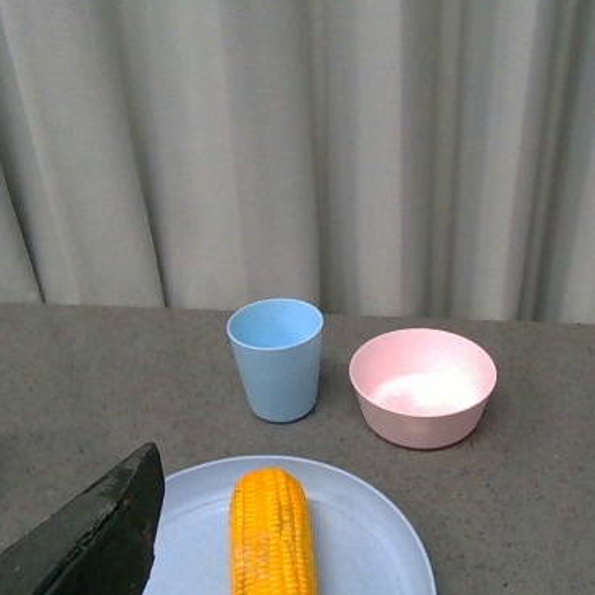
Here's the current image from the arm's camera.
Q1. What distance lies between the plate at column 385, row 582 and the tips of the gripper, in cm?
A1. 32.1

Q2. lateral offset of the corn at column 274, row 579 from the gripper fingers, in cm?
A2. left 5.5

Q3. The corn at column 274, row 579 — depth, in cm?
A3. 34.4

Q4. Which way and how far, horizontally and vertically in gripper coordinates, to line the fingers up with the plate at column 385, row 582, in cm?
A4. right 0.6 / down 26.6

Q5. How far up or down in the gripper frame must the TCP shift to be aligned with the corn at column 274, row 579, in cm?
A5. down 22.5

